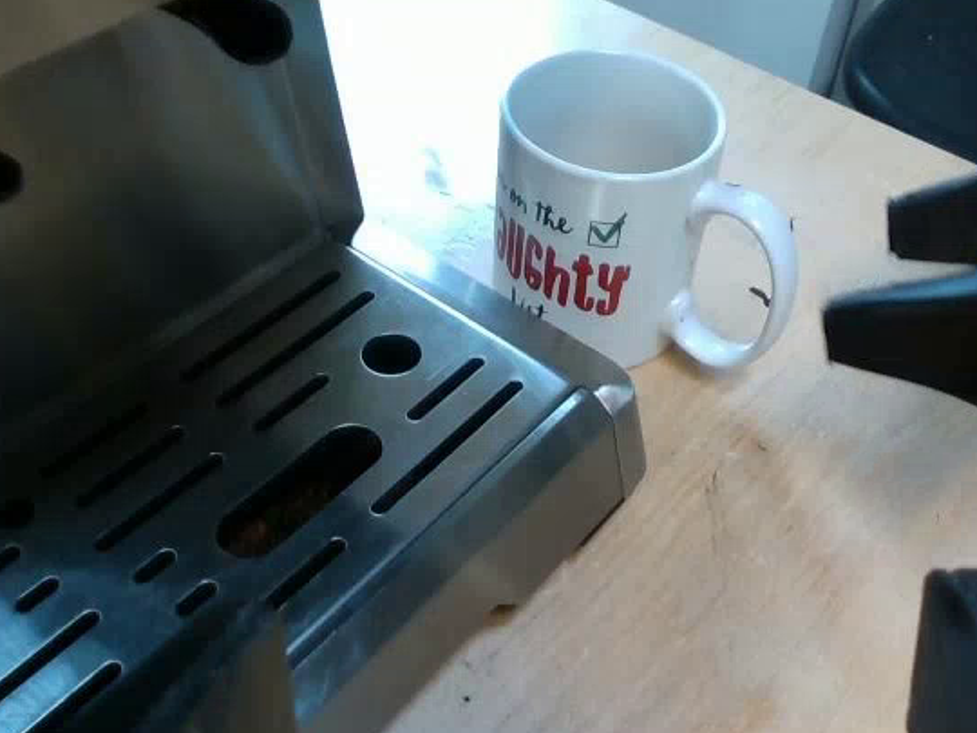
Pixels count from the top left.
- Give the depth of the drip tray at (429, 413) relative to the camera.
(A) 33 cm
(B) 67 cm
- (A)
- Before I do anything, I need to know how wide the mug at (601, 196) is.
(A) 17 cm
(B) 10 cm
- (B)
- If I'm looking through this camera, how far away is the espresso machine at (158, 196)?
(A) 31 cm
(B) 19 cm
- (A)
